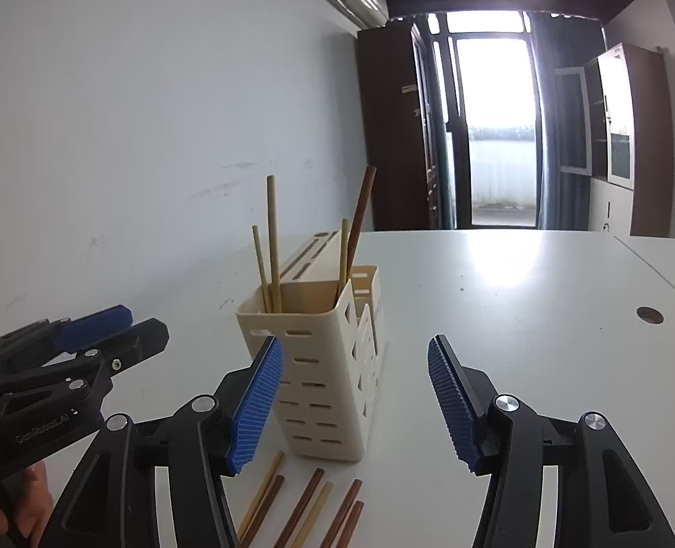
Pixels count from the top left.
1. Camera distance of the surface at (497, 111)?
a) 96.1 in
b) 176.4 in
a)
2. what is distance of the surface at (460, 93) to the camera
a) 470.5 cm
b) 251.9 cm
b)
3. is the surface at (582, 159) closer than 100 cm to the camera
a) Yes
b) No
b)
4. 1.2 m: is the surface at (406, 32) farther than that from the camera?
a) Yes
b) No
a)
